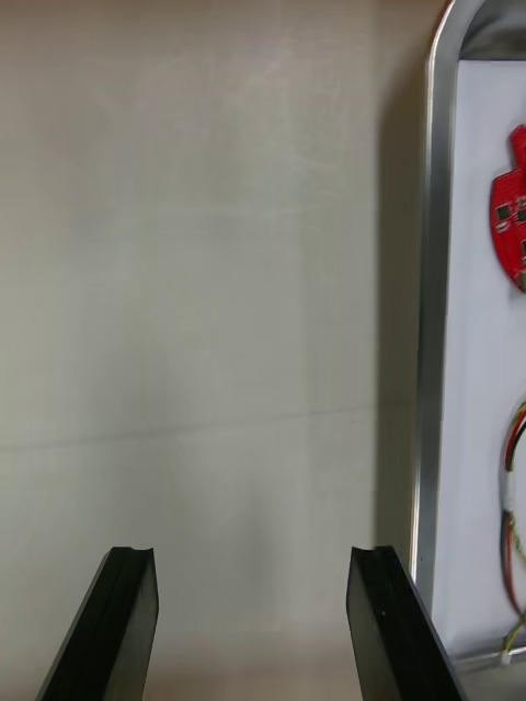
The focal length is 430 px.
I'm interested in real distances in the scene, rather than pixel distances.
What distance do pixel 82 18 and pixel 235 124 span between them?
0.06 m

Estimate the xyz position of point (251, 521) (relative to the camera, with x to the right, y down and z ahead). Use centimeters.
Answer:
(-0.1, 8.5, 21.4)

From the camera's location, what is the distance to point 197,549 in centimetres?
21.5

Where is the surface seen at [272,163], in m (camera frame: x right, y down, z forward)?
(0.008, -0.075, 0.174)

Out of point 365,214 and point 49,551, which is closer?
point 365,214

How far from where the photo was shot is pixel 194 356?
19.0 centimetres

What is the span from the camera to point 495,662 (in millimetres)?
252

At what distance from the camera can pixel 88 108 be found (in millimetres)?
161

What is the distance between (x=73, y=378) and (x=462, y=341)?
0.18 meters

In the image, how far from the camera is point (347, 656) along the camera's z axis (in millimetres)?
245

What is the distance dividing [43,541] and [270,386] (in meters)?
0.13

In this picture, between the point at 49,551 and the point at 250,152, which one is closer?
the point at 250,152

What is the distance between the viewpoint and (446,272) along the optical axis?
0.630 feet

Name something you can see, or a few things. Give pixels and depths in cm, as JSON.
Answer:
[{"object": "board", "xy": [510, 220], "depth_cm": 19.0}]

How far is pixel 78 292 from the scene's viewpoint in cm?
17.8

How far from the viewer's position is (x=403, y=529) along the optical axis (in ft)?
0.74

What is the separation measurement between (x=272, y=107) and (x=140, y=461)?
6.36 inches
